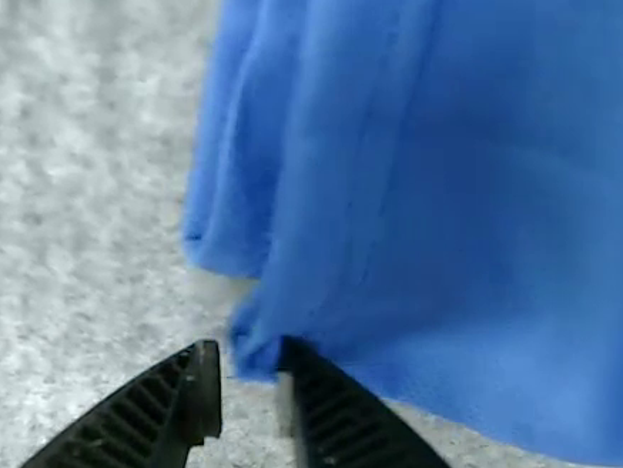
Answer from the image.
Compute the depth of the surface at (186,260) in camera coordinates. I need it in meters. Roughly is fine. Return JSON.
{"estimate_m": 0.12}
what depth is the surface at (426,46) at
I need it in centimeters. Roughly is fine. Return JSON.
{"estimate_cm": 10}
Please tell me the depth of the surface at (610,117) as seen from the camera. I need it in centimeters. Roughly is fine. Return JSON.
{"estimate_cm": 11}
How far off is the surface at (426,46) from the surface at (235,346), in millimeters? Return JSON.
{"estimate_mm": 67}
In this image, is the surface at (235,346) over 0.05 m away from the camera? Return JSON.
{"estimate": true}
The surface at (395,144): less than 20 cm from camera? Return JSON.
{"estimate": true}
